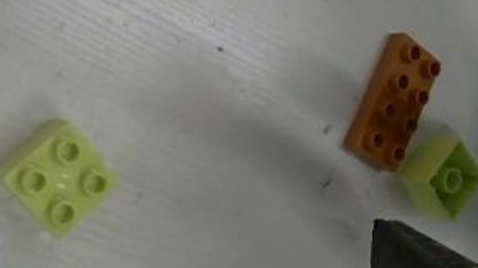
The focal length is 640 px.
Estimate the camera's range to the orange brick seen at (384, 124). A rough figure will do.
approx. 31 centimetres
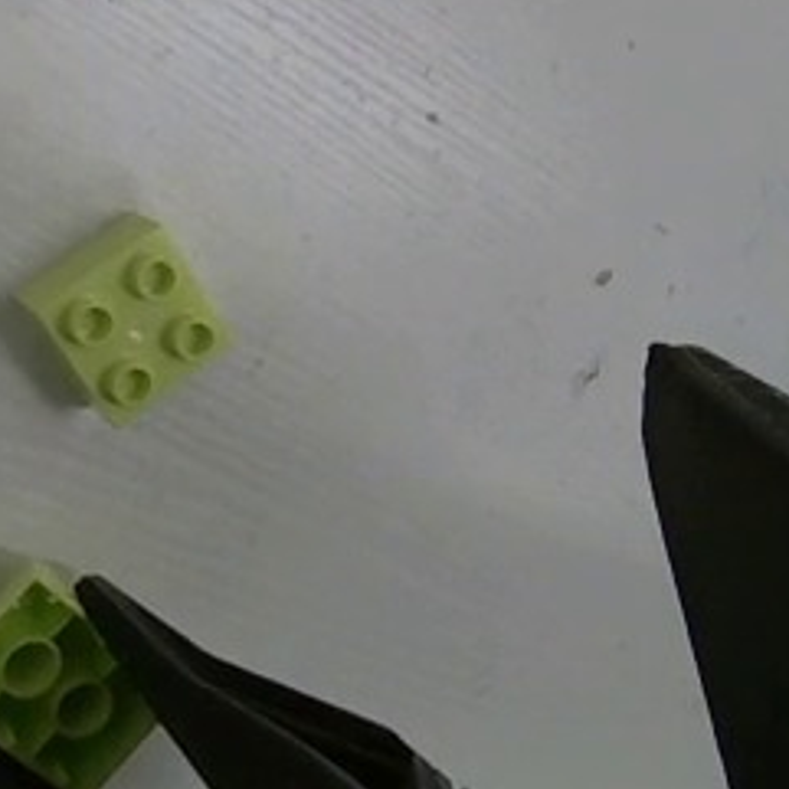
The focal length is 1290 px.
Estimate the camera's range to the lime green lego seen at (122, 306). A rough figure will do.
approx. 26 centimetres
